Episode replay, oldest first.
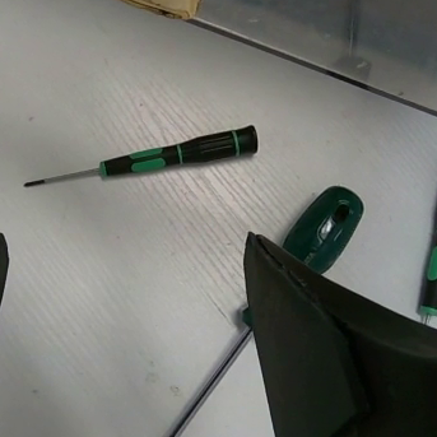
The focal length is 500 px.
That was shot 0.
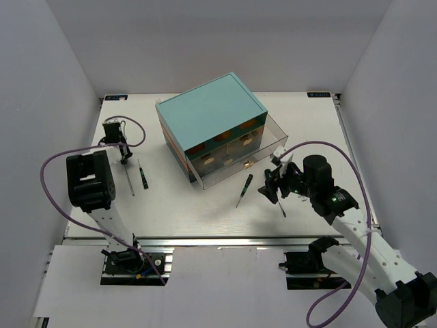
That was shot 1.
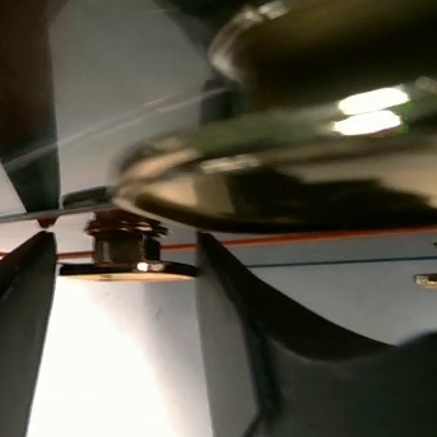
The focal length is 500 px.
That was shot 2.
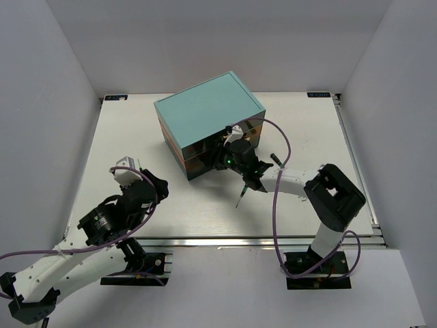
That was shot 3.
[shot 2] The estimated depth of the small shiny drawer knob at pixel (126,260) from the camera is 6 in.
